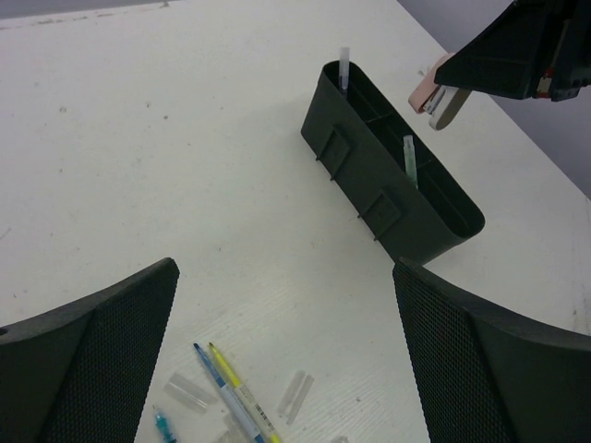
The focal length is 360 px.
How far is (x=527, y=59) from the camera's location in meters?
0.25

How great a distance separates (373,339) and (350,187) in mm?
174

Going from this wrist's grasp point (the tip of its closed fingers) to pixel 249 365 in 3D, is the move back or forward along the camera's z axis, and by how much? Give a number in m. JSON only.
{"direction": "forward", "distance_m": 0.177}

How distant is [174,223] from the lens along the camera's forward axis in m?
0.37

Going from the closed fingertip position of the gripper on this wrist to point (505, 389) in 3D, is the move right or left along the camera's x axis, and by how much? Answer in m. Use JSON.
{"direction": "right", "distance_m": 0.049}

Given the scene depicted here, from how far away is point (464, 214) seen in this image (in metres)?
0.37

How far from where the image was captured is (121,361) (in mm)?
104

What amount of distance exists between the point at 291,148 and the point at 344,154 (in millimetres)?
83

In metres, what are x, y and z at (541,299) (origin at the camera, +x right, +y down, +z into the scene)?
(0.305, 0.095, 0.451)

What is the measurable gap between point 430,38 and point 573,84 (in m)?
0.51

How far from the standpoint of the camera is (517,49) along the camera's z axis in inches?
9.92

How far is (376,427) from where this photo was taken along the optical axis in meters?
0.33

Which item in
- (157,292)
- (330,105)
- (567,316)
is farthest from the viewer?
(567,316)

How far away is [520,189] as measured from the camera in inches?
21.31

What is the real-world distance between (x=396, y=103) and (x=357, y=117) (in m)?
0.22

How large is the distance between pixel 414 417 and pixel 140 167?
37.8cm

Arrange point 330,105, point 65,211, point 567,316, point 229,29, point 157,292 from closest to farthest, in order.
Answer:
point 157,292 < point 65,211 < point 330,105 < point 567,316 < point 229,29

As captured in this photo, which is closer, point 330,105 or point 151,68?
point 330,105

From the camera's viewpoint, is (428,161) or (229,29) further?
(229,29)

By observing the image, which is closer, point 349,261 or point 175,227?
point 175,227

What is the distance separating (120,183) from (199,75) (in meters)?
0.19

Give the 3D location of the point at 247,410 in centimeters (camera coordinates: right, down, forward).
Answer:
(-4.6, 15.8, 30.3)

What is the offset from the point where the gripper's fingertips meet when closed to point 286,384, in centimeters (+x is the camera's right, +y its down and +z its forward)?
(-0.5, 12.1, 17.8)

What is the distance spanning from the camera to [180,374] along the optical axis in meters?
0.31

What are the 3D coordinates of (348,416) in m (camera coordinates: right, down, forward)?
(0.043, 0.176, 0.327)

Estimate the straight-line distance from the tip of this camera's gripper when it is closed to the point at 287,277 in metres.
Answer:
0.23

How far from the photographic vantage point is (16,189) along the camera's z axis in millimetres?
342
